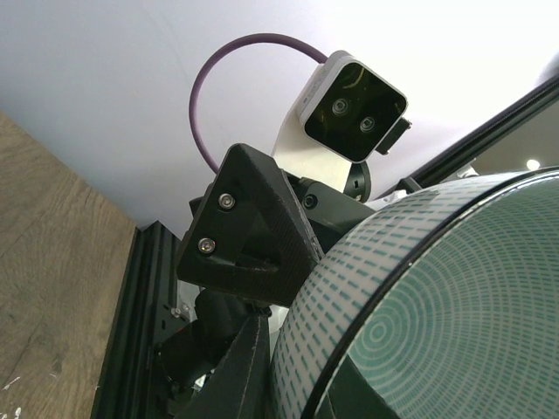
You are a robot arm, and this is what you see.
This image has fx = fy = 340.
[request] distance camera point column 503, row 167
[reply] 82.4 centimeters
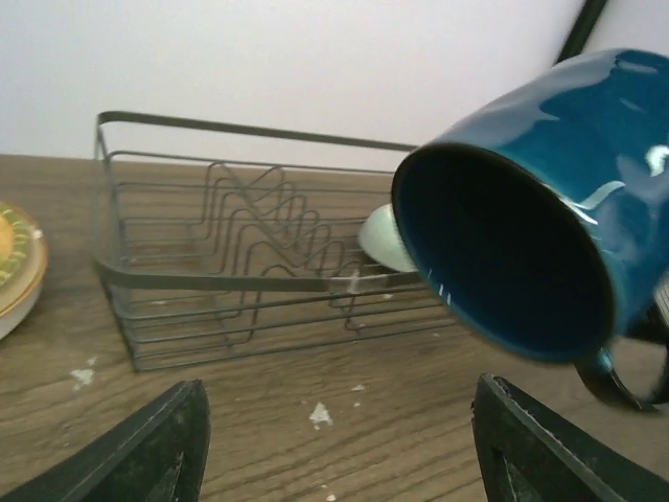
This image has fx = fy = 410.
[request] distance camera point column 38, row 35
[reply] 44.2 centimeters
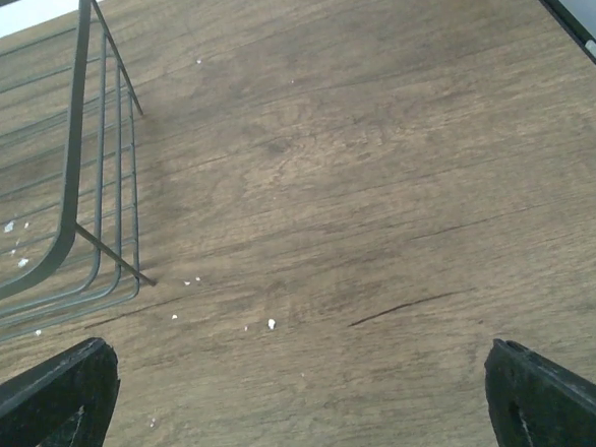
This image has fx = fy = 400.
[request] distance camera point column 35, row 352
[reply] 28.5 centimeters
